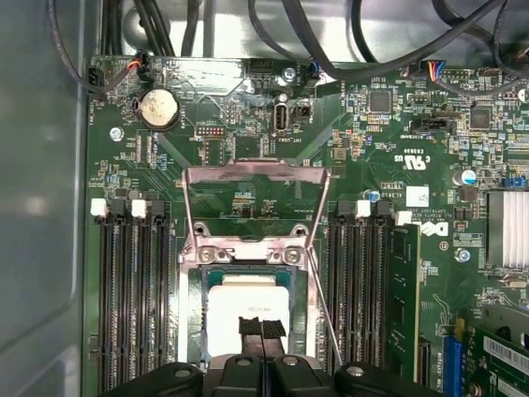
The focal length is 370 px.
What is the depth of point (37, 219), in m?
0.16
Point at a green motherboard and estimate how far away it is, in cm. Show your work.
Location: (407, 147)
Opposite edges: (86, 228), (488, 228)
Size in the image = 488 - 86 = 402 px
Real size: about 22.8 cm
Depth = focal length * real size / size in the image = 370 * 22.8 / 402 = 21.0 cm
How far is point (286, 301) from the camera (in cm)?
20.0
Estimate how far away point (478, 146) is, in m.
0.21
